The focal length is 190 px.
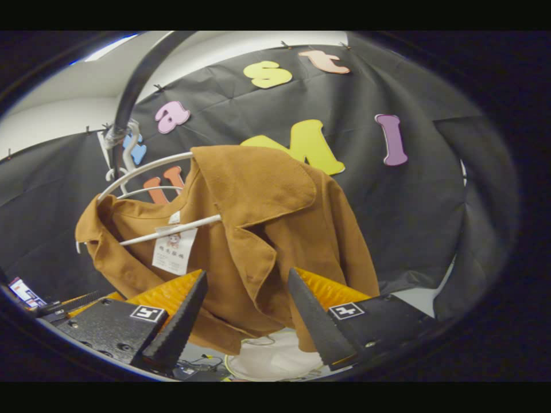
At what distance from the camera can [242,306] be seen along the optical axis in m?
0.21

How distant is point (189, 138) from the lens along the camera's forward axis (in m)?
1.09

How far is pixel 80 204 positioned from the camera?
818mm

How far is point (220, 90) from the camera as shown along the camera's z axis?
886mm

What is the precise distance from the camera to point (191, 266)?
191 millimetres

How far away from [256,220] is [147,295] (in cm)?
11.6

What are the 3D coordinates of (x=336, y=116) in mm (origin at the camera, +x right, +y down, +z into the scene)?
(289, -452, 721)

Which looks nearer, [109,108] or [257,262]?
[257,262]

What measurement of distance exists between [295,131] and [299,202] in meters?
0.75

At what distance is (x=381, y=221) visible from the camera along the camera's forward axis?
781 mm

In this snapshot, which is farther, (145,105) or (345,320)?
(145,105)

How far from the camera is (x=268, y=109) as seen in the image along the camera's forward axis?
2.721 feet

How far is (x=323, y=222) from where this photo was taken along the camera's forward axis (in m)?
0.19

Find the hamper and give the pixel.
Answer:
(272, 361)

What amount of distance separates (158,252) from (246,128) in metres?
0.90

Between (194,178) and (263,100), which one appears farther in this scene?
(263,100)

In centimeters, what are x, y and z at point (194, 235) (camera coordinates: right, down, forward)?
(-8.3, 3.4, 18.2)

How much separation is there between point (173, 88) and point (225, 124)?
0.64 meters
